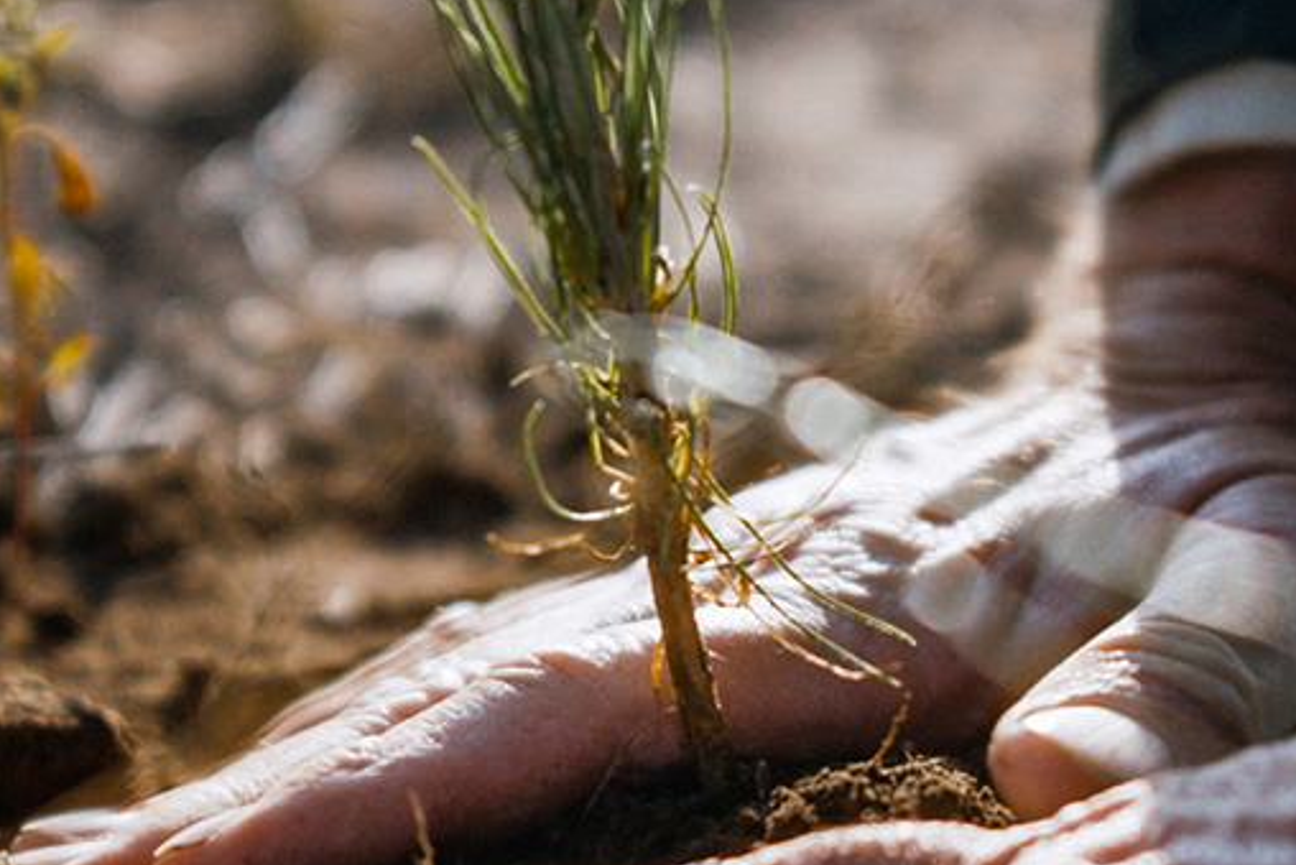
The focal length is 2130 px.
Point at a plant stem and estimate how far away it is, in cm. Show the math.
Position in the image: (672, 585)
Opposite edges: (639, 366), (707, 787)
Size in pixels = sqrt((707 - 639)**2 + (787 - 366)**2) = 426 px
Actual size ~ 5.5 cm
Distance = focal length * actual size / size in pixels = 2130 * 5.5 / 426 = 27.5 cm
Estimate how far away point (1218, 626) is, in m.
0.305
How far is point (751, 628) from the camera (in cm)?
30.9
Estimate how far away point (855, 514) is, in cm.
34.2
